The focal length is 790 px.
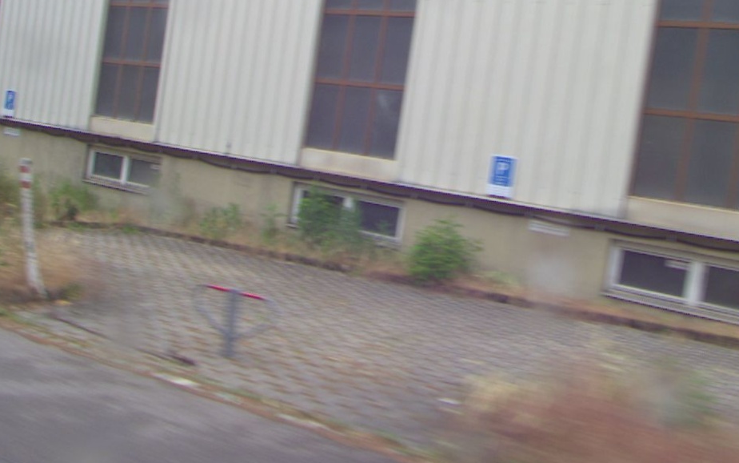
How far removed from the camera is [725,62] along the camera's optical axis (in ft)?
33.4

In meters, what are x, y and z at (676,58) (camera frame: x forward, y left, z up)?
(10.58, -4.21, 2.27)

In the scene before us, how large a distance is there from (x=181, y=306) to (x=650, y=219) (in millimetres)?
6377

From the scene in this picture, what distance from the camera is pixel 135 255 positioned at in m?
11.6

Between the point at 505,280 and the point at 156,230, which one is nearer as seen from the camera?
the point at 505,280

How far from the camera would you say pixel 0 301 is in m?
6.91

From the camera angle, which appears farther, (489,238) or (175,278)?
(489,238)

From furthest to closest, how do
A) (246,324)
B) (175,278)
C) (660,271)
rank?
1. (660,271)
2. (175,278)
3. (246,324)

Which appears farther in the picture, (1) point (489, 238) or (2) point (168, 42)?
(2) point (168, 42)

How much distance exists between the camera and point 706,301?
1047 cm

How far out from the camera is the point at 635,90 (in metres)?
10.7

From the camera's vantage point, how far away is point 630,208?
1082 cm

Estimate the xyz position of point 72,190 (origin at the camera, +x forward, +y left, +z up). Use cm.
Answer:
(1753, 647, 88)

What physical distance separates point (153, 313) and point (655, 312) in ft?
22.0

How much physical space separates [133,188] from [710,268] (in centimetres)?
1151

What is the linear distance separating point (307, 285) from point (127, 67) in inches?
331

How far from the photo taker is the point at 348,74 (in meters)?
13.6

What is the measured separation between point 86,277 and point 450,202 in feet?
20.3

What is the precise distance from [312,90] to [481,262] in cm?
440

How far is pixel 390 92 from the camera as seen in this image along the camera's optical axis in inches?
515

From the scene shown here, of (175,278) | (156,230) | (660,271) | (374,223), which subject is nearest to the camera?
(175,278)

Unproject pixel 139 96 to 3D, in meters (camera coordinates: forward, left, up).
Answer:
(16.49, 4.74, 2.68)

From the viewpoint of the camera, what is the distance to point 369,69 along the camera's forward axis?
13.4 metres
